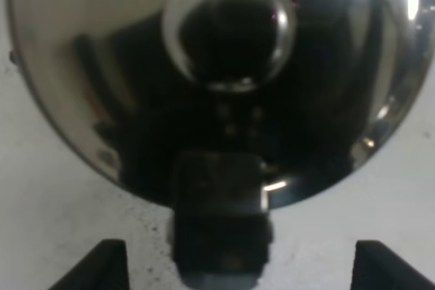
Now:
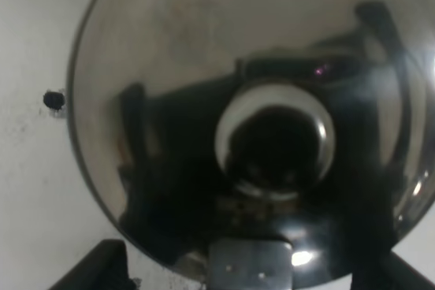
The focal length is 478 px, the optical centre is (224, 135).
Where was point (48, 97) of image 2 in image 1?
[14, 53]
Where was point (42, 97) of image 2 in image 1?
[8, 55]
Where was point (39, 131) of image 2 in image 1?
[8, 90]
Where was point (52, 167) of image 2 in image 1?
[24, 128]
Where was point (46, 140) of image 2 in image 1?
[15, 99]
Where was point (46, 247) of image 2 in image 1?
[24, 212]
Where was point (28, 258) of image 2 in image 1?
[6, 224]
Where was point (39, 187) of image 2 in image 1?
[12, 150]
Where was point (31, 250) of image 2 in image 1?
[8, 216]
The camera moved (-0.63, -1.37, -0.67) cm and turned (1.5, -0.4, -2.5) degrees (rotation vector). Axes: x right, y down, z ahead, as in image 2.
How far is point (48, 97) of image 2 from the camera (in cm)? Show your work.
In image 1: (14, 53)
Lens distortion: small
With the camera's turn undone = (14, 53) rotated by (-1.5, 0.4, 2.5) degrees = (22, 57)
Disparity in y = 57 - 97 = -40 px
Pixels from centre = 57 - 135 = -78 px
Depth = (focal length * move down - pixels from centre * move ahead) / disparity = (478 * (-1.37) - (-78) * (-0.67)) / (-40) = (-654.86 - 52.26) / (-40) = -707.12 / (-40) = 17.7 cm
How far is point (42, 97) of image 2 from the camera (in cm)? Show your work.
In image 1: (8, 55)
Lens distortion: small
With the camera's turn undone = (8, 55) rotated by (-1.5, 0.4, 2.5) degrees = (16, 59)
Disparity in y = 59 - 97 = -38 px
Pixels from centre = 59 - 135 = -76 px
Depth = (focal length * move down - pixels from centre * move ahead) / disparity = (478 * (-1.37) - (-76) * (-0.67)) / (-38) = (-654.86 - 50.92) / (-38) = -705.78 / (-38) = 18.6 cm
